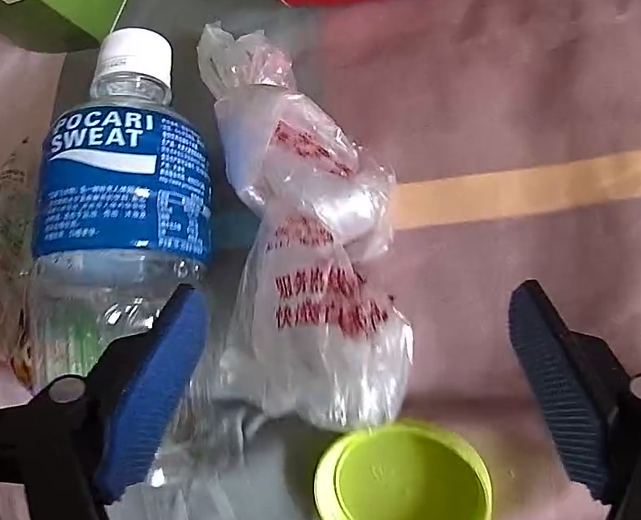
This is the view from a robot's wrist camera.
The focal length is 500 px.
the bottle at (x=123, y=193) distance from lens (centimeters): 13.7
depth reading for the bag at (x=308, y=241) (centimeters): 14.3
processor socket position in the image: no processor socket in view
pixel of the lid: (x=405, y=499)
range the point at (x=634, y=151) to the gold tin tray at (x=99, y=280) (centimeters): not in frame
